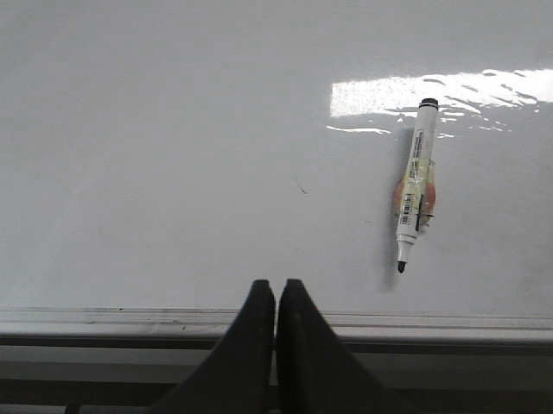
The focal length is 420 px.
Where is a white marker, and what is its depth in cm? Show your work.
Location: (417, 172)
Edges: (400, 272), (430, 98)
Apparent span = √((430 - 400)² + (272 - 98)²) = 177 px
Actual span ≈ 14.1 cm
Distance from the camera = focal length × actual span / apparent span = 420 × 14.1 / 177 = 33.5 cm
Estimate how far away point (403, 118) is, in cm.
36.1
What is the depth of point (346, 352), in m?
0.078
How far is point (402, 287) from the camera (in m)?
0.312
